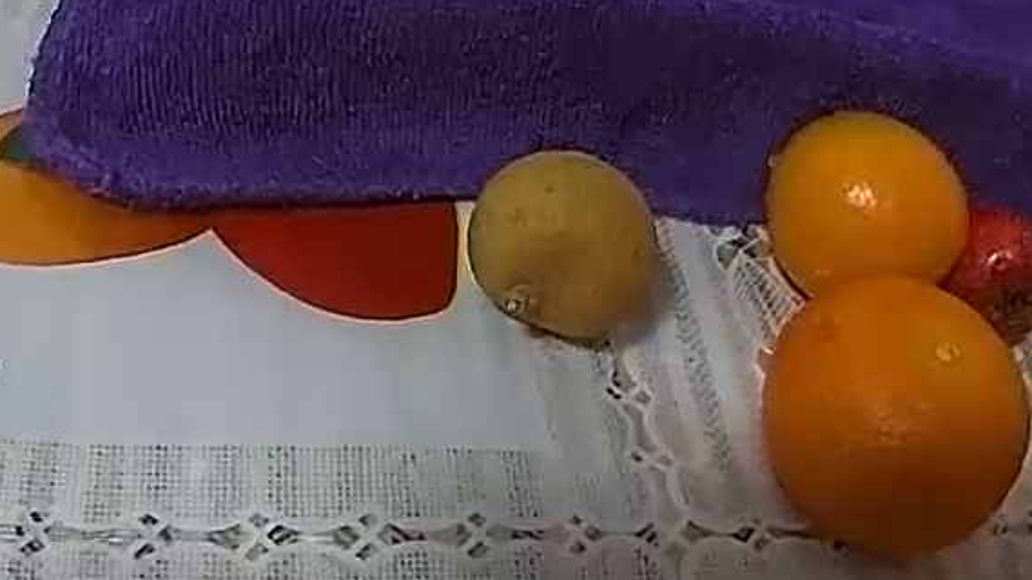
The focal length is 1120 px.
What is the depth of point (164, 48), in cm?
16.3
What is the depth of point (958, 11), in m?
0.258
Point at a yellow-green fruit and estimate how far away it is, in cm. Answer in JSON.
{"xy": [557, 243], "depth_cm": 15.2}
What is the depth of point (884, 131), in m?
0.168
